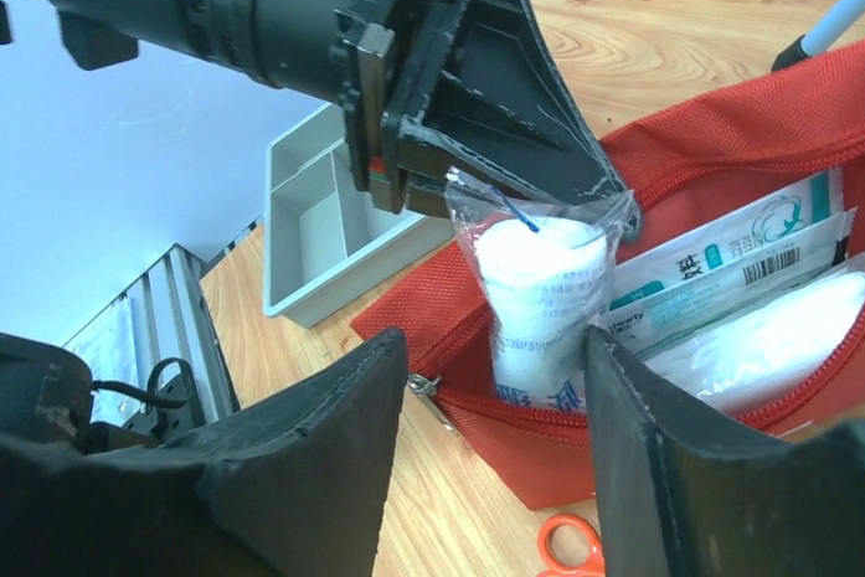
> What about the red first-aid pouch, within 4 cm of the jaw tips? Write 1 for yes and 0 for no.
0
